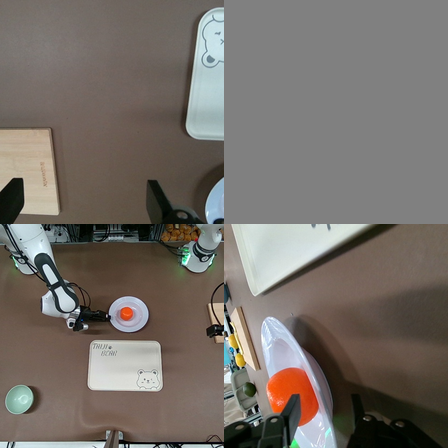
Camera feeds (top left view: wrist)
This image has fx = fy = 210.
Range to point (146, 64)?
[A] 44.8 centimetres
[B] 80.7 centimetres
A
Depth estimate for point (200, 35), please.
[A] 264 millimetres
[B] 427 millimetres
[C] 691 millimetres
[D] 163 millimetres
B
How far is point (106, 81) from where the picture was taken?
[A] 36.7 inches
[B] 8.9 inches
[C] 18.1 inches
C
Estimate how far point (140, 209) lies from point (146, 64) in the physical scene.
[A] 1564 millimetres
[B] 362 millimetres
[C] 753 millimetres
B
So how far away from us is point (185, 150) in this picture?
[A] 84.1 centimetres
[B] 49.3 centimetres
B
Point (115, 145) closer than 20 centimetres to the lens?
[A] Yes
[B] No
B
